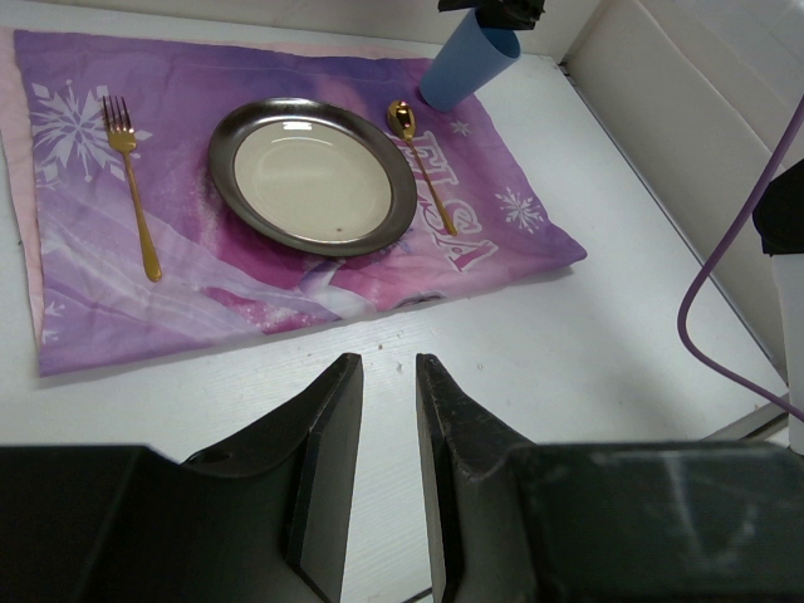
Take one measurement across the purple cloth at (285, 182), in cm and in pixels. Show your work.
Actual span ≈ 55.9 cm
Opposite edges: (37, 202), (517, 165)
Span in pixels = √((517 − 37)² + (202 − 165)²) = 481 px
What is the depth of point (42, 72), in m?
0.483
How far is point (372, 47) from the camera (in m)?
0.720
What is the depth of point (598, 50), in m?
0.906
